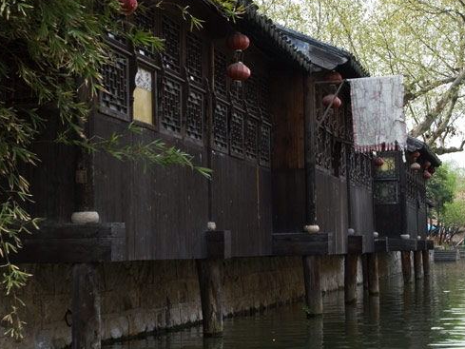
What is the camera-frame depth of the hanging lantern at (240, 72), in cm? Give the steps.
Edge pixels: (226, 71), (251, 71)
Actual size parallel to the image plane ≈ 28.4 cm
Size in pixels = 251 − 226 = 25 px
Focal length ≈ 940 px
Depth = focal length × actual size ÷ size in pixels = 940 × 28.4 ÷ 25 = 1067.8 cm
